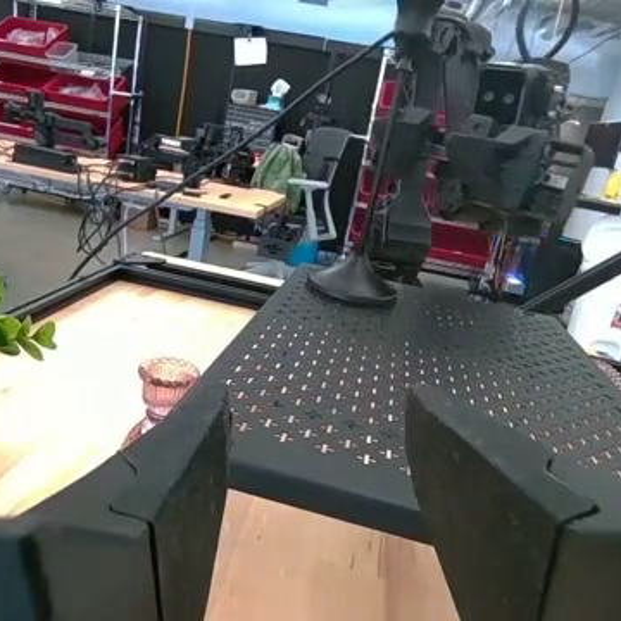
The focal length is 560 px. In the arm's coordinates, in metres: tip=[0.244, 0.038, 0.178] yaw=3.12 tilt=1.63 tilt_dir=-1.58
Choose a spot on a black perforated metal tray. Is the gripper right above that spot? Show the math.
Black perforated metal tray: pixel (321, 368)
Where the gripper would land: below the image
Offset right in the image ≈ 0.024 m
Offset up in the image ≈ 0.163 m
Image right, in the arm's axes = (cos(yaw), sin(yaw)) = (cos(3.12), sin(3.12)) = (-1.000, 0.022)
Image up, in the arm's axes = (-sin(yaw), cos(yaw)) = (-0.022, -1.000)
Move = offset right × image right + offset up × image up = 0.024 × (-1.000, 0.022) + 0.163 × (-0.022, -1.000) = (-0.028, -0.162) m
Target = tip + move = (0.244, 0.038) + (-0.028, -0.162) = (0.216, -0.124) m
Distance to move = √((-0.028)² + (-0.162)²) = 0.164 m
Lined up (within 0.02 m)? 0.164 ≥ 0.02, so no
